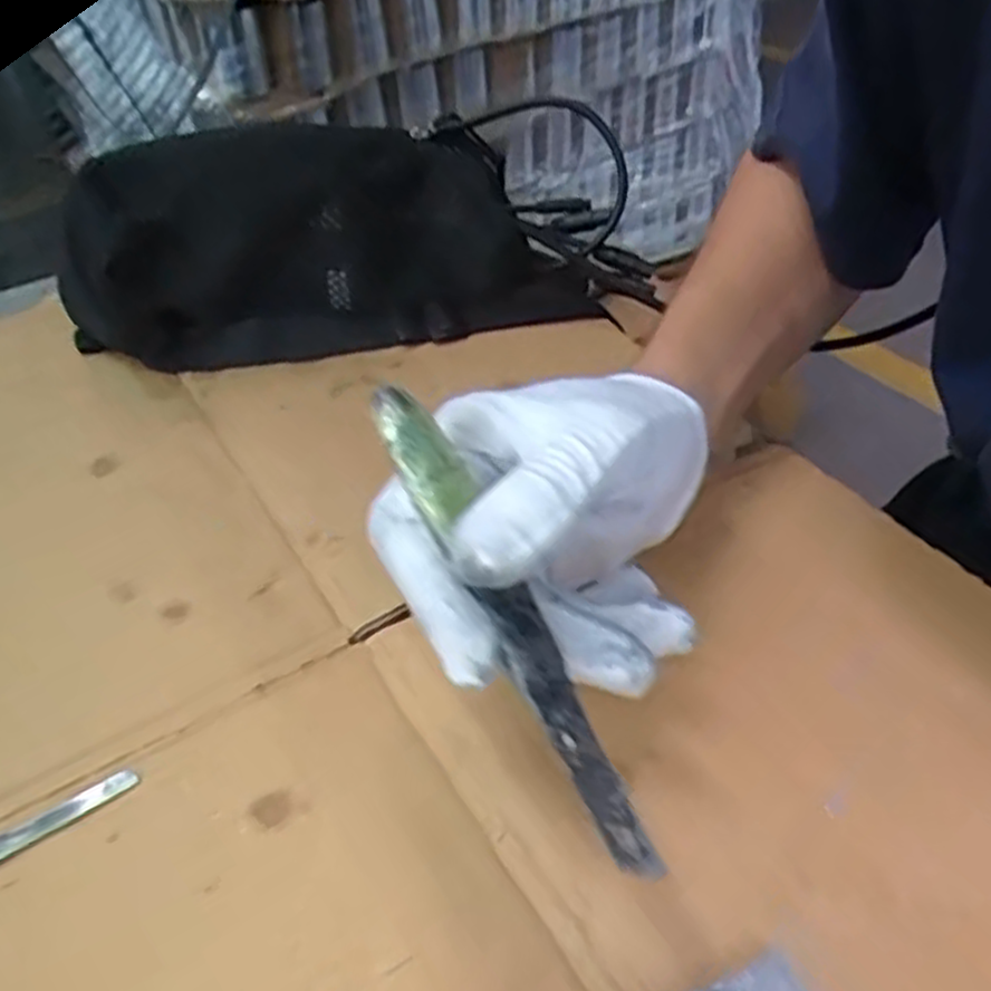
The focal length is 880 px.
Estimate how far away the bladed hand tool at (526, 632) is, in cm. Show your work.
Edge pixels: (390, 386), (658, 875)
Actual size across the line of sight: about 14.0 cm
Apparent size = sqrt((658 - 390)^2 + (875 - 386)^2) = 558 px
Depth = focal length * actual size / apparent size = 880 * 14.0 / 558 = 22.1 cm
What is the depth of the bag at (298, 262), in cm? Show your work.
Edge pixels: (76, 339), (586, 282)
Actual size across the line of sight: about 25.4 cm
Apparent size = sqrt((586 - 76)^2 + (339 - 282)^2) = 513 px
Depth = focal length * actual size / apparent size = 880 * 25.4 / 513 = 43.6 cm
